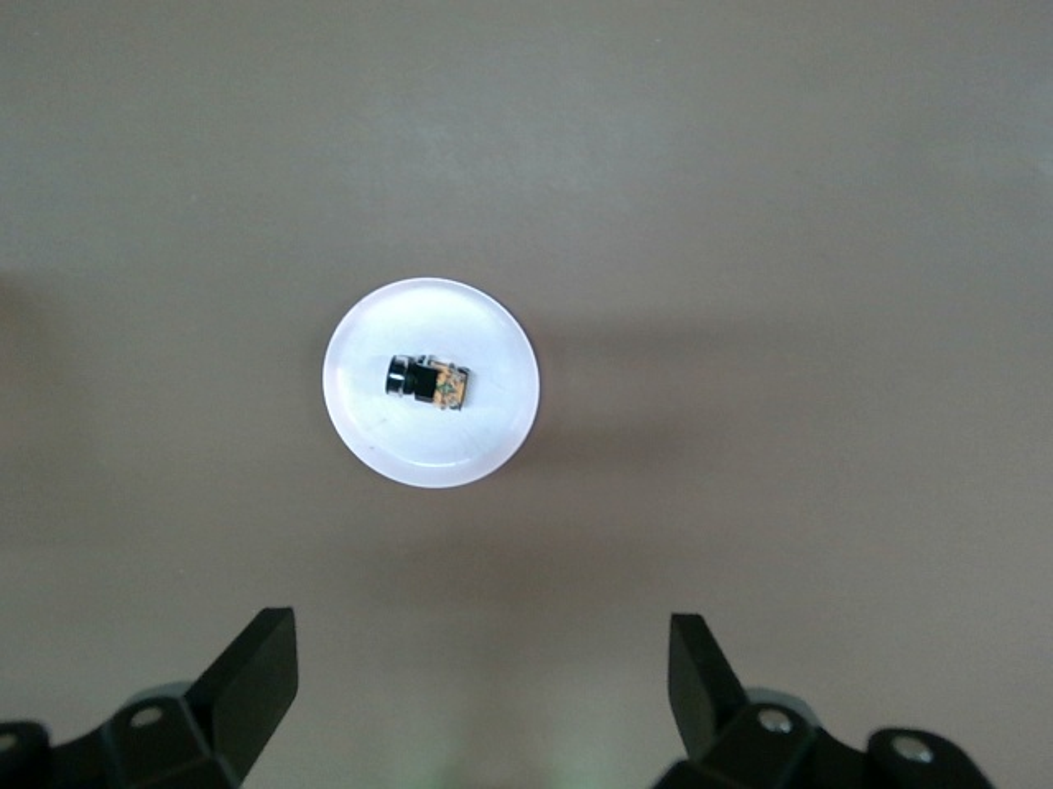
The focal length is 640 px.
Width of the plate seen at (x=422, y=444) please. Tell me briefly. Close to 7.3 inches.
What is the depth value of the plate seen at (x=422, y=444)? Tell me briefly. That's 22.5 inches.
